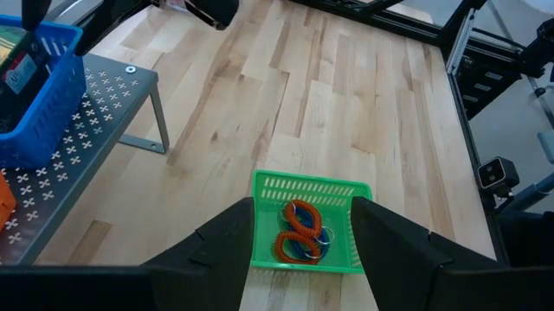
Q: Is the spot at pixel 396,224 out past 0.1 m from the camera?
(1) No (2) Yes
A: 1
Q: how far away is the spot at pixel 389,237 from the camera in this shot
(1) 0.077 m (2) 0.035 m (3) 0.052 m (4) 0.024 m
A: 1
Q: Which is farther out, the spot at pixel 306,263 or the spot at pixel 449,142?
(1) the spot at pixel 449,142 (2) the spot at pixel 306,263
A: 1
